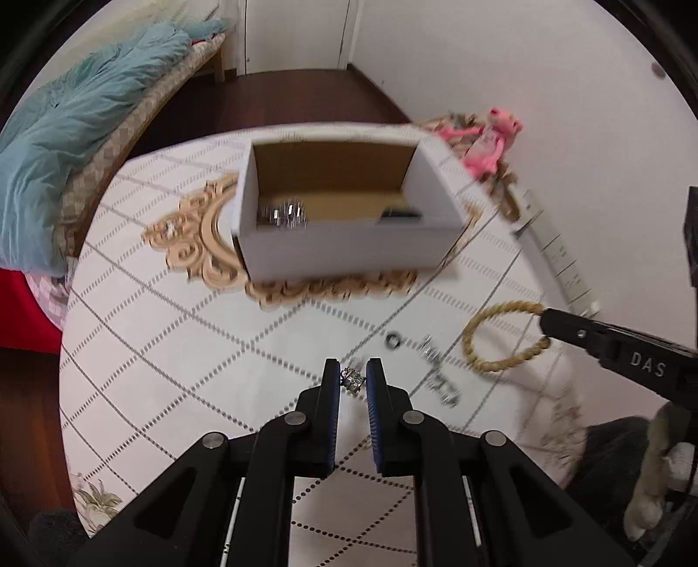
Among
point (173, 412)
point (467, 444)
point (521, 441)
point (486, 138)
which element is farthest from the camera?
point (486, 138)

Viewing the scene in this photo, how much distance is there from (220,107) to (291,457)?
1811 millimetres

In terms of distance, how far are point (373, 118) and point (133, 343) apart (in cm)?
154.5

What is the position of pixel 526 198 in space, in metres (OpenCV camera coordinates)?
(0.541, -0.302, 0.657)

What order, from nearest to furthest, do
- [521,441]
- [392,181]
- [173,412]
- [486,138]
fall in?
[173,412] → [521,441] → [392,181] → [486,138]

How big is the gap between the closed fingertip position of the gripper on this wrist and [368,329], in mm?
93

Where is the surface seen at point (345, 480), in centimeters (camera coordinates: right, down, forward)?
(-0.4, 13.5, 16.4)

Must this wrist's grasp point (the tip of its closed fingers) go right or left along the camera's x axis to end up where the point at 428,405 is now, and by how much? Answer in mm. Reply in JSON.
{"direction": "right", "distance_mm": 63}

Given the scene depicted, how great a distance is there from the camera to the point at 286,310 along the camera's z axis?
0.717 feet

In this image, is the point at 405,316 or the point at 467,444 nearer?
the point at 467,444

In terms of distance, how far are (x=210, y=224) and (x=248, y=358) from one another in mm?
150

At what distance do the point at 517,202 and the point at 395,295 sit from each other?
69.4 cm

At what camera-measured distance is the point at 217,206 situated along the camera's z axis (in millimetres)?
259

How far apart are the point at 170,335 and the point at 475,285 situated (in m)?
0.297

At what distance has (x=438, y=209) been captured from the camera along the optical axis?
0.235m

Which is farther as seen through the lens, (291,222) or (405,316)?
(291,222)

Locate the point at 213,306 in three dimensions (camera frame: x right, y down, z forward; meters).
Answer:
(-0.119, 0.009, 0.209)

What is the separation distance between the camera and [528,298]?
0.267 metres

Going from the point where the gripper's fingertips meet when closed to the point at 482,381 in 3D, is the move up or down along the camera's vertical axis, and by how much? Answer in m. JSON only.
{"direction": "down", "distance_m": 0.043}

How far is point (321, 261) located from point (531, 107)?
0.824 meters

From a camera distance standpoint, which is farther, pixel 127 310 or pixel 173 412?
pixel 127 310

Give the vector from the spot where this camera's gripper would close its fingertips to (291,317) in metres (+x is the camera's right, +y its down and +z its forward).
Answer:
(-0.049, -0.017, 0.086)

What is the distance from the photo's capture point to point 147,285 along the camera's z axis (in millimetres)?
205

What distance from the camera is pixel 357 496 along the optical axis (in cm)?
15.8

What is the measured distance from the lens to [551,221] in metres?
0.587

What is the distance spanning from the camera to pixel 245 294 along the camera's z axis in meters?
0.219

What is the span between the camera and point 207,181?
10.85 inches
